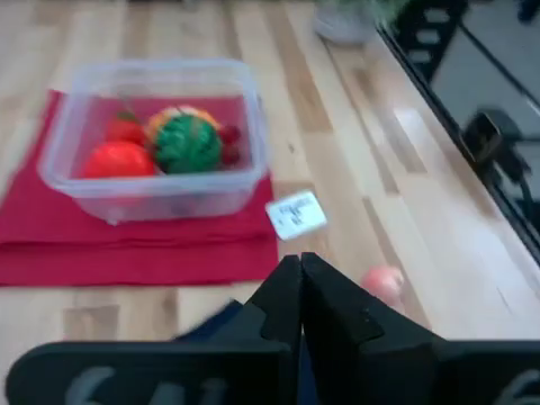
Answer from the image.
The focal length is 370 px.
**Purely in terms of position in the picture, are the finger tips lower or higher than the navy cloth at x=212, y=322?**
higher

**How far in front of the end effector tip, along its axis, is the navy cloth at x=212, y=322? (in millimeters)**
129 millimeters

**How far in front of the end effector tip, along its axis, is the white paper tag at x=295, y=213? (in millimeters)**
222 millimeters

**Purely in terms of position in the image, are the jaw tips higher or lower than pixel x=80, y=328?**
higher

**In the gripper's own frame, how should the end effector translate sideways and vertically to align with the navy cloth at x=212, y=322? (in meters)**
0.050 meters left, then 0.119 meters down

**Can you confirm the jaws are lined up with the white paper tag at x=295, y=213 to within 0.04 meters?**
no

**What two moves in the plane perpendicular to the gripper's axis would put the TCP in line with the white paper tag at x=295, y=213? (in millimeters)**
18 millimeters right, then 67 millimeters down

